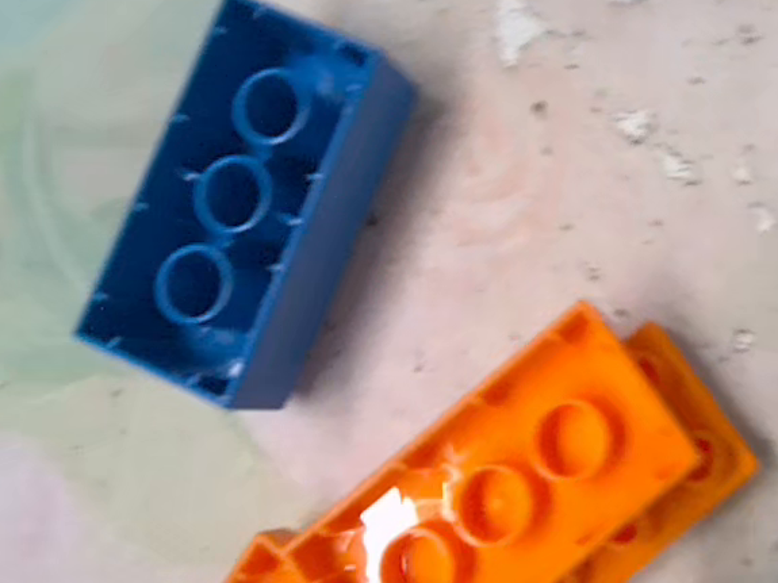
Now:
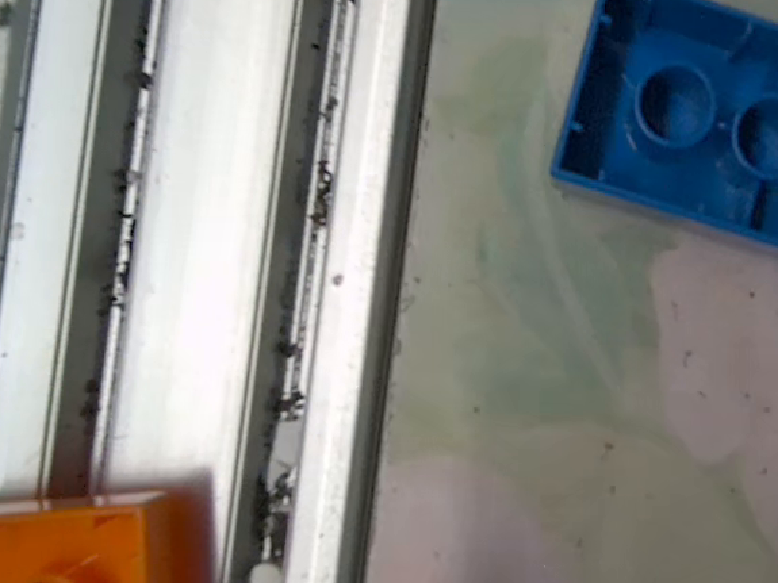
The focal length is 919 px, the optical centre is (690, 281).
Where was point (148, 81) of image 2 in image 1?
out of view
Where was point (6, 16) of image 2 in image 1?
out of view
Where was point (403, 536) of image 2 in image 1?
out of view
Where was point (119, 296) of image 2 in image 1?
out of view
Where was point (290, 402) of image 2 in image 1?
out of view
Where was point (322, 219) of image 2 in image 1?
out of view
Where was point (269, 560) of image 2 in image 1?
out of view
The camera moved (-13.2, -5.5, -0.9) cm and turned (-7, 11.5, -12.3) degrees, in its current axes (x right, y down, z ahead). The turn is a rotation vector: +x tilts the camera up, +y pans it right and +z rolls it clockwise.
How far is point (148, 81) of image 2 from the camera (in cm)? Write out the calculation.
Match in image 1: out of view, so can't triangulate
Estimated depth ≈ 15.3 cm
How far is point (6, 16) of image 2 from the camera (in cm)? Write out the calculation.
Match in image 1: out of view, so can't triangulate
Estimated depth ≈ 14.8 cm
